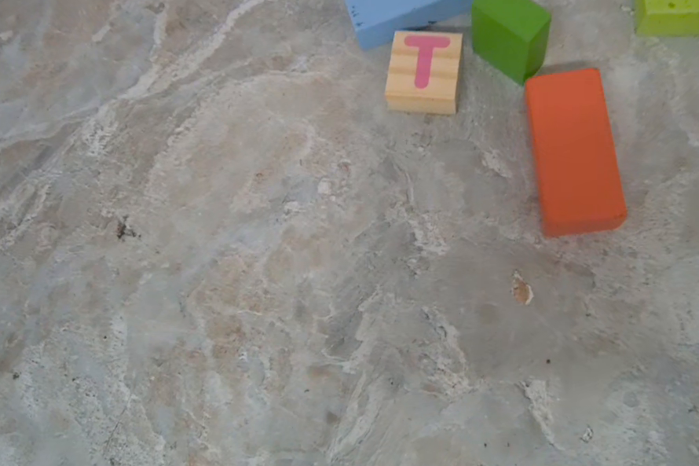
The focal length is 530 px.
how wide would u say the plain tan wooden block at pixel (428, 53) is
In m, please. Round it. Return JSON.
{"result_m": 0.03}
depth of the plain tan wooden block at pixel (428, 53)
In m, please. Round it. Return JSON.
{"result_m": 0.23}
